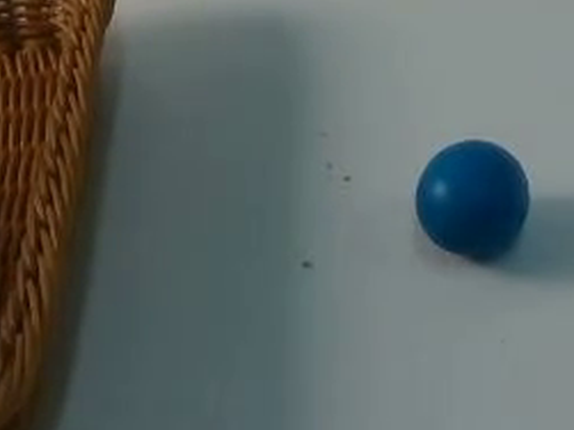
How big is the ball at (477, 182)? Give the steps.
True size ≈ 4.2 cm
Opposite edges: (454, 252), (491, 143)
Size in pixels = √((491 − 454)² + (252 − 143)²) = 115 px
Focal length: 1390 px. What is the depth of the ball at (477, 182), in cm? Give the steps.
Depth = focal length × true size / size in pixels = 1390 × 4.2 / 115 = 50.8 cm
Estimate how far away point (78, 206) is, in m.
0.595
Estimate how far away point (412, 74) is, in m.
0.617
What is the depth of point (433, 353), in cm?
50.9
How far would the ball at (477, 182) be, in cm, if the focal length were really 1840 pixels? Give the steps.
Depth = focal length × true size / size in pixels = 1840 × 4.2 / 115 = 67.2 cm
